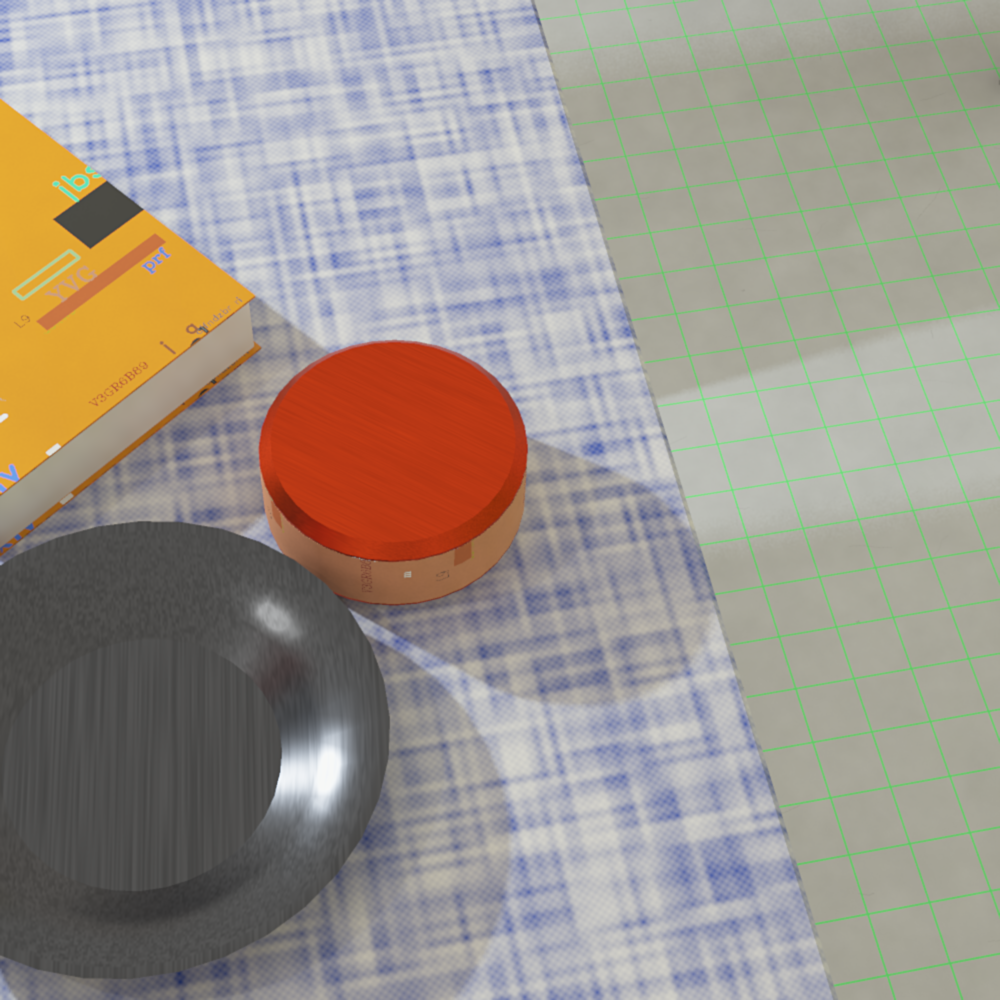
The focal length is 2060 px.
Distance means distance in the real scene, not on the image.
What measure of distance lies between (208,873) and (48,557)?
0.113 meters

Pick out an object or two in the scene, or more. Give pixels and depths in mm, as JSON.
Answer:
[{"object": "plate", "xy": [174, 746], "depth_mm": 620}]

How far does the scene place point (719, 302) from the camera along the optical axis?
6.097 ft

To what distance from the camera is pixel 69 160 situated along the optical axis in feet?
2.347

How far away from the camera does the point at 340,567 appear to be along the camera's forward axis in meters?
0.635

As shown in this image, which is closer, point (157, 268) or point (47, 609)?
point (47, 609)

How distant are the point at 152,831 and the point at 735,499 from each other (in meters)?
1.179

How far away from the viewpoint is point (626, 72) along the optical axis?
201.5cm

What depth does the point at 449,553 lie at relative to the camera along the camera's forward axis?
0.631 metres

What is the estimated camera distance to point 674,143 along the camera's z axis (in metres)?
1.964

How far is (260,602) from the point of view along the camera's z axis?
637 mm

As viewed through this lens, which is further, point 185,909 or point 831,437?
point 831,437

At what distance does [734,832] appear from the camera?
0.613 m

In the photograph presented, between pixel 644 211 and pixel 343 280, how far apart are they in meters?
1.220

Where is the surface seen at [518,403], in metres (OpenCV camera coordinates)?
(0.006, -0.033, 0.699)

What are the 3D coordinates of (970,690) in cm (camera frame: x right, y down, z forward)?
(37.6, 15.2, 164.5)

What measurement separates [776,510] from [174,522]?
114.2 centimetres

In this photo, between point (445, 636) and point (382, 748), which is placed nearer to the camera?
point (382, 748)
